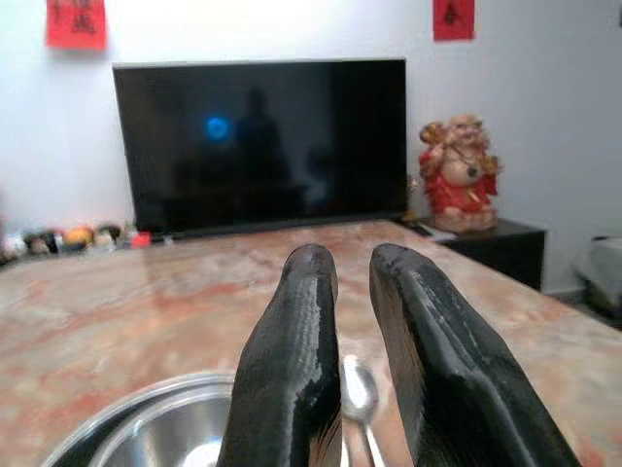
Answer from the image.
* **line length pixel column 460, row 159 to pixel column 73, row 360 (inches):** 53.7
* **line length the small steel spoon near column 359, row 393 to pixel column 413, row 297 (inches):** 11.2
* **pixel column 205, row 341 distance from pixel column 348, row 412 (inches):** 7.7
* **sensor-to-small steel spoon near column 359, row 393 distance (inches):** 12.8
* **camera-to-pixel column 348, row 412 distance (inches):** 12.0
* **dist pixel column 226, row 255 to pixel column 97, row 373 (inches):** 15.8
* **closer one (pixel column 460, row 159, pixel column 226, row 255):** pixel column 226, row 255
